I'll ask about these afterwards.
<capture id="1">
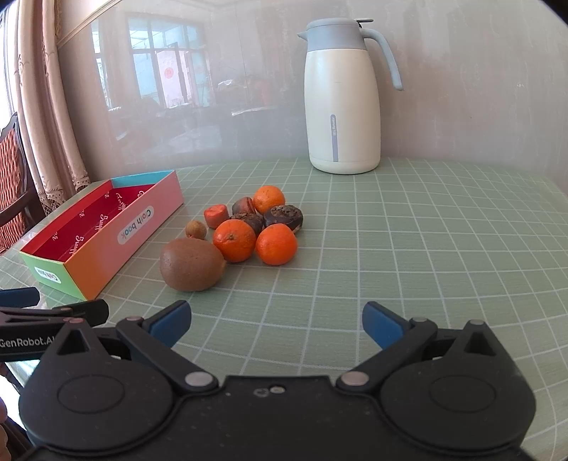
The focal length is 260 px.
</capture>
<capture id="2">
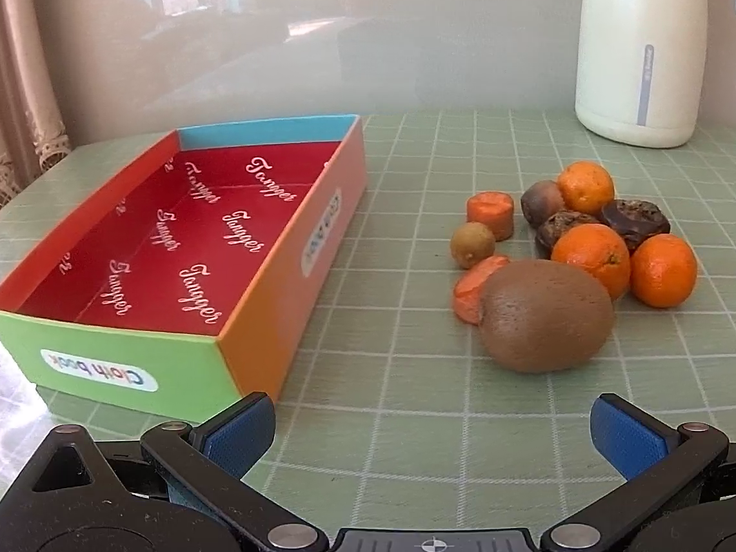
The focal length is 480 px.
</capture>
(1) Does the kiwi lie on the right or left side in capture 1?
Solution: left
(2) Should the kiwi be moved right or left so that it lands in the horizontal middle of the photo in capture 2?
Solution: left
